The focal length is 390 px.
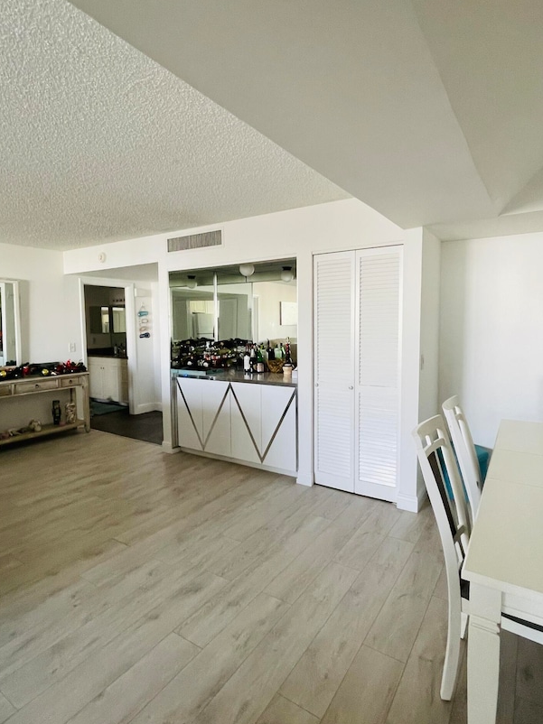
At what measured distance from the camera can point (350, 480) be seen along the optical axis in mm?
3318

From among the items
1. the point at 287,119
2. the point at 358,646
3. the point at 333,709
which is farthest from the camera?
the point at 358,646

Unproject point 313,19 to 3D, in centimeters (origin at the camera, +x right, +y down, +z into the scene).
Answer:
(9, -74, 83)

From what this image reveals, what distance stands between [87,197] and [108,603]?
274 cm

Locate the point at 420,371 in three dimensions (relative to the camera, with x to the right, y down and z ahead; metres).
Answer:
(1.11, 0.07, 2.94)

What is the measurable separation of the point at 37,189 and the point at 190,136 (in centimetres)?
150

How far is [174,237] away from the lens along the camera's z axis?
413 centimetres

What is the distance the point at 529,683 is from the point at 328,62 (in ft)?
7.57

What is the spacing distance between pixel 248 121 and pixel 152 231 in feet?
10.3

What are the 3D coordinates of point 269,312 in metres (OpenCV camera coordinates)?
(-0.02, -0.54, 4.29)

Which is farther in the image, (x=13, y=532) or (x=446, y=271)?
(x=446, y=271)

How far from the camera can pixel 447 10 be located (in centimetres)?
84

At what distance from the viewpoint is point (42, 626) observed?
1.92 metres

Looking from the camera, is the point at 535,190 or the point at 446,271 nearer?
the point at 535,190

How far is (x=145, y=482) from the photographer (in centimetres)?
361

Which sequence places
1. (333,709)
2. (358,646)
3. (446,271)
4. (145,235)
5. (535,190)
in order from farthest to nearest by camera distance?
(145,235)
(446,271)
(535,190)
(358,646)
(333,709)

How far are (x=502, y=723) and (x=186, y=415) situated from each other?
346 centimetres

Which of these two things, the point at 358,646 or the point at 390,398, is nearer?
the point at 358,646

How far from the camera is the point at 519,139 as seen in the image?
1.60 metres

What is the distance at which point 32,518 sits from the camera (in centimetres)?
295

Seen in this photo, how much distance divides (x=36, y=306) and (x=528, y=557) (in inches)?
223

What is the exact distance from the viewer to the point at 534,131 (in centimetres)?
160

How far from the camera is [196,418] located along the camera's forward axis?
13.9 ft
